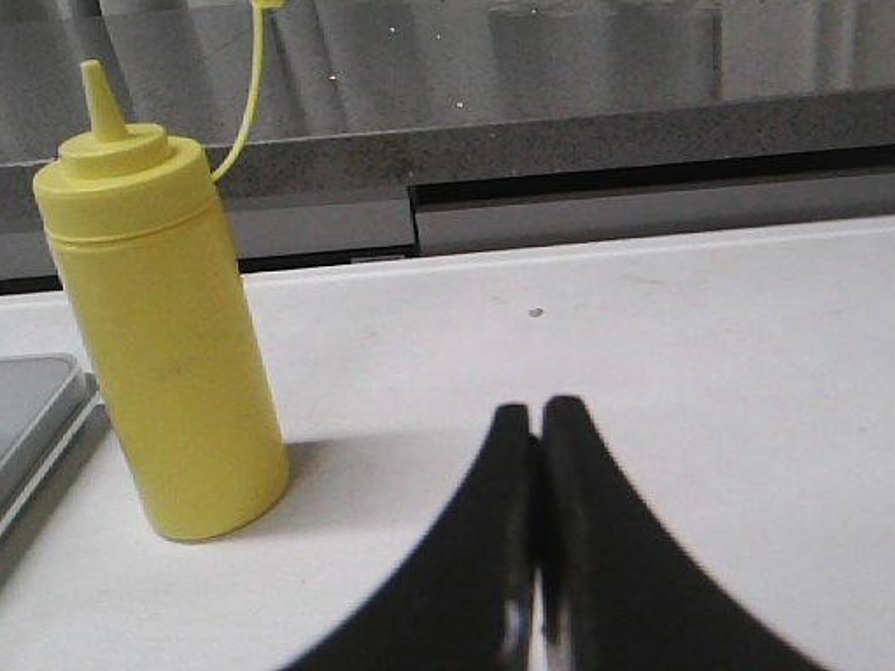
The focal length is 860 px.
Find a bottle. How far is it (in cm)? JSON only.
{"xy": [128, 202], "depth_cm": 30.8}
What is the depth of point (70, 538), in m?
0.380
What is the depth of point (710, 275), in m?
0.548
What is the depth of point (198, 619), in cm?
33.4
